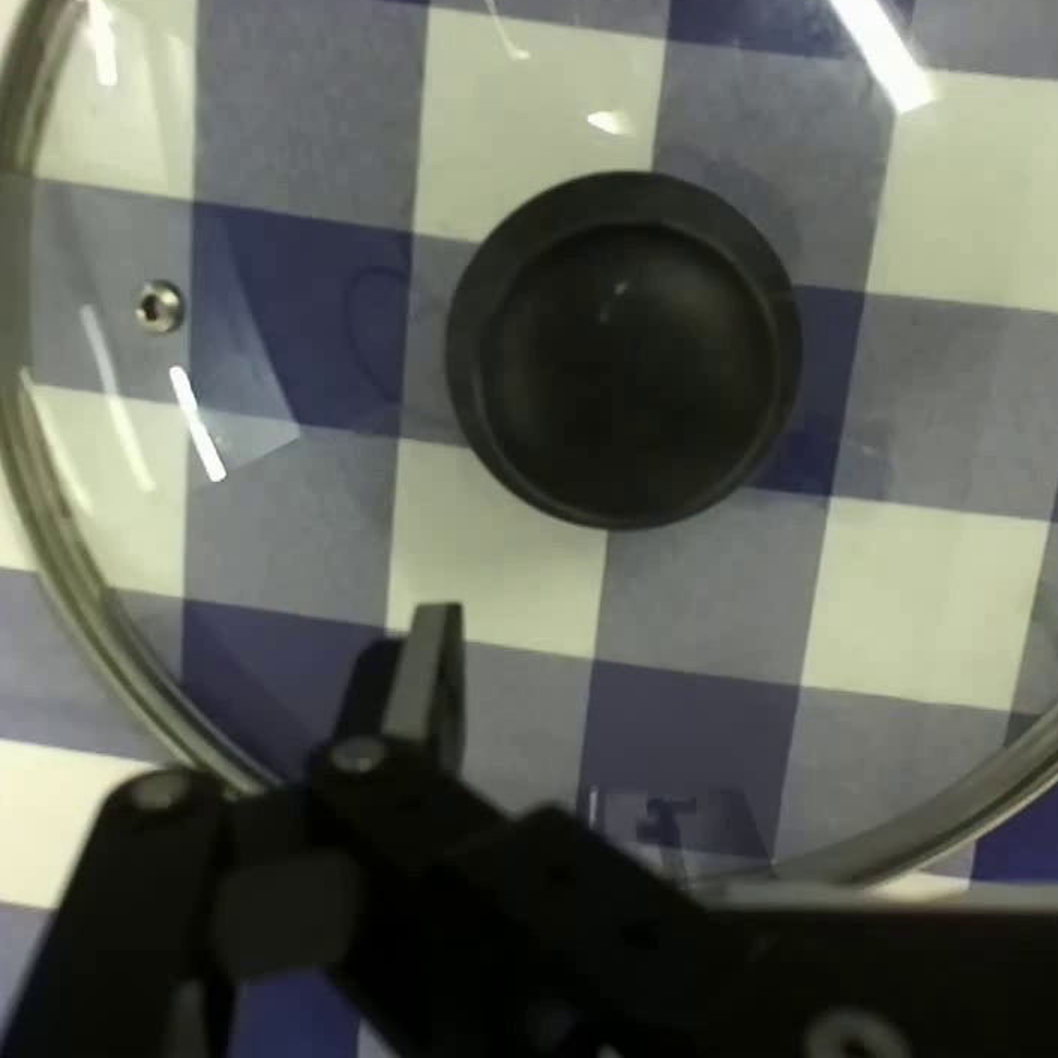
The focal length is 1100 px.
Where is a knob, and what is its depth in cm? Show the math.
Position in the image: (626, 350)
Endpoints: (624, 171), (624, 530)
Apparent size = 530 - 171 = 359 px
Actual size ~ 5.8 cm
Depth = focal length * actual size / apparent size = 1100 * 5.8 / 359 = 17.8 cm
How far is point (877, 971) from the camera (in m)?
0.09
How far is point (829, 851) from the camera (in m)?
0.24
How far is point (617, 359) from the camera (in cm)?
16.5
